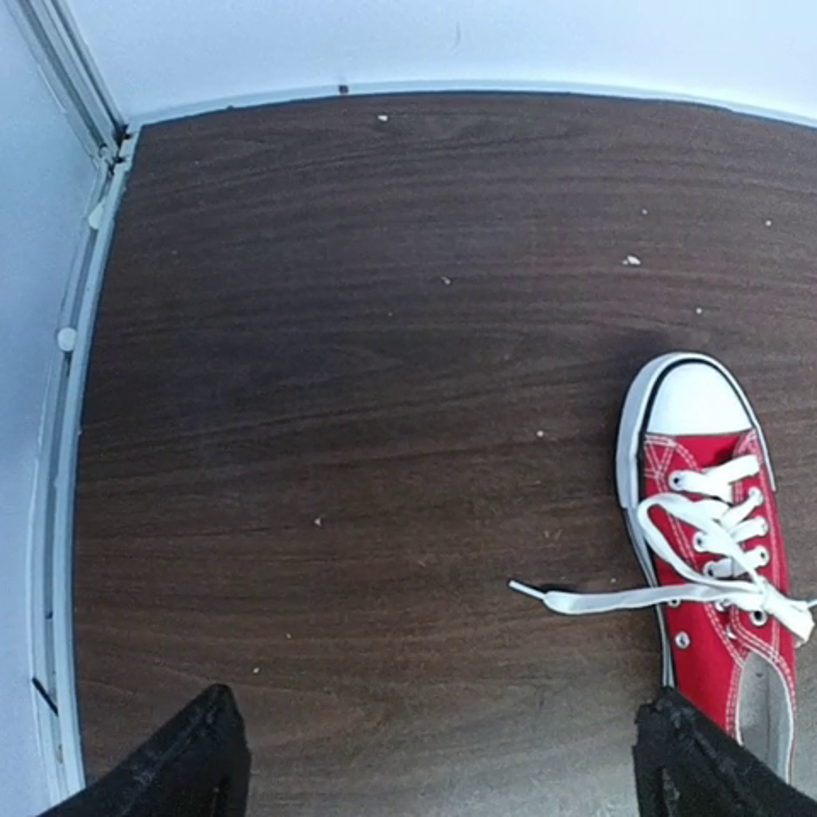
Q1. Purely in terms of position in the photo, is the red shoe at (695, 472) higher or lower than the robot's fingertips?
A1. higher

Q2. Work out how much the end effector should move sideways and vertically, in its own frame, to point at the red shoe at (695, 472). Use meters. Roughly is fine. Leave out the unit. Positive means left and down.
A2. -0.12, 0.04

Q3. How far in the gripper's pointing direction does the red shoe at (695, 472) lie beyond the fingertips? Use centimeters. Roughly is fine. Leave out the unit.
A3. 17

